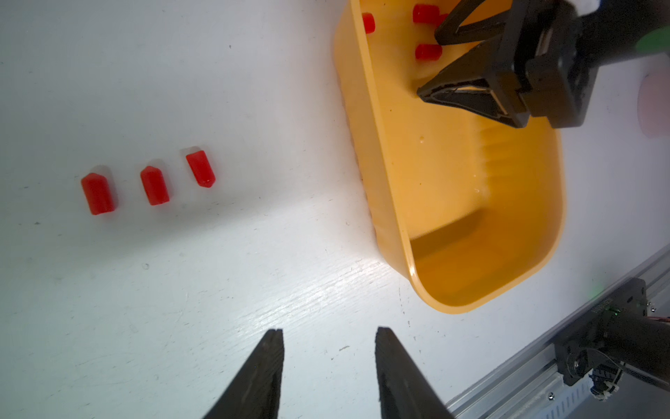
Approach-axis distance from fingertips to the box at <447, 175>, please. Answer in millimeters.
Roughly 160 millimeters
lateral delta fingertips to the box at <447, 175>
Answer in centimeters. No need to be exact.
Right 12 centimeters
